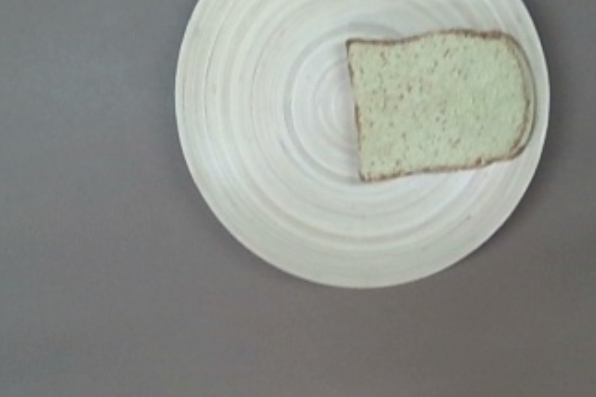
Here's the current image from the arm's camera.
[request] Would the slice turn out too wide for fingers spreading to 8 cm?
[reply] Yes.
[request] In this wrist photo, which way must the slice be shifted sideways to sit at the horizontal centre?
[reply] Left.
